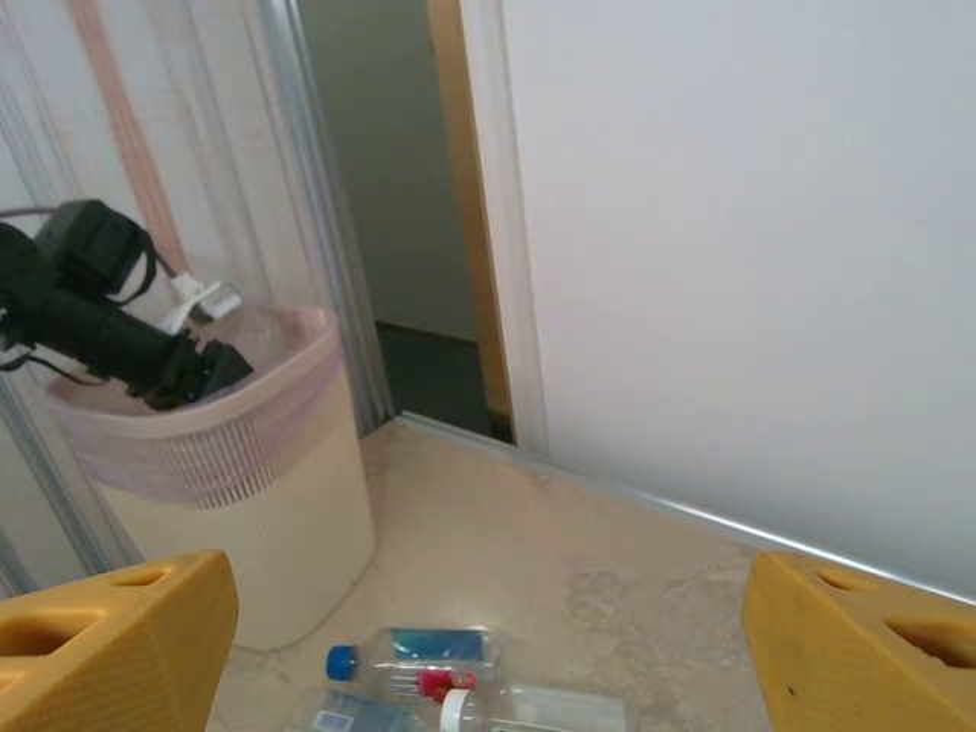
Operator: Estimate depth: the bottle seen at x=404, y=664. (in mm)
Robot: It's about 550mm away.
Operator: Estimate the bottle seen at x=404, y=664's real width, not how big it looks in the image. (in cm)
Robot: Around 6.4cm across.
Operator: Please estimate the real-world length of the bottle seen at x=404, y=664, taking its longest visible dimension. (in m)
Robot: Approximately 0.159m.
